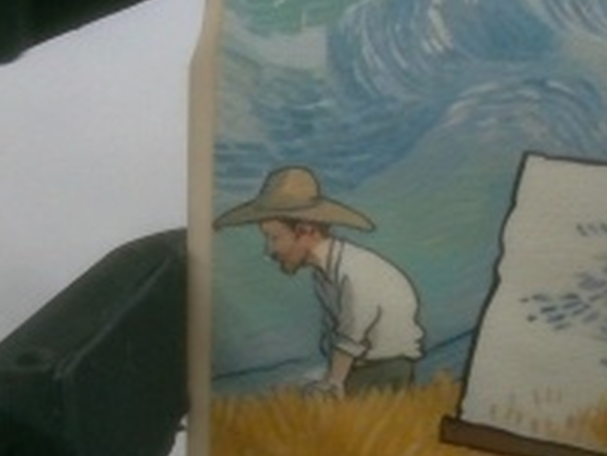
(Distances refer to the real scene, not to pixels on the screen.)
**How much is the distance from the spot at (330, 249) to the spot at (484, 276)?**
0.018 m

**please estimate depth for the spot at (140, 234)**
0.285 m

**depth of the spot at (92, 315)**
0.069 m

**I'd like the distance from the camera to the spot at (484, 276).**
0.075 m

